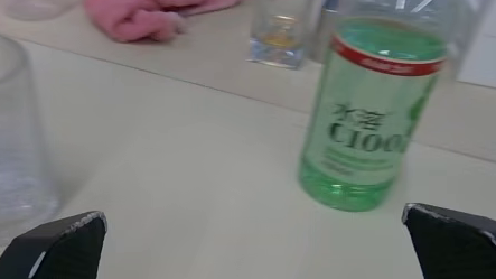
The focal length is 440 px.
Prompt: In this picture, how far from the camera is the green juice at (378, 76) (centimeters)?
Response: Approximately 23.1 cm.

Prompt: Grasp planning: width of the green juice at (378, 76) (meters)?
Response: About 0.058 m.

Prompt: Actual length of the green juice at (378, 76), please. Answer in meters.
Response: Roughly 0.114 m.

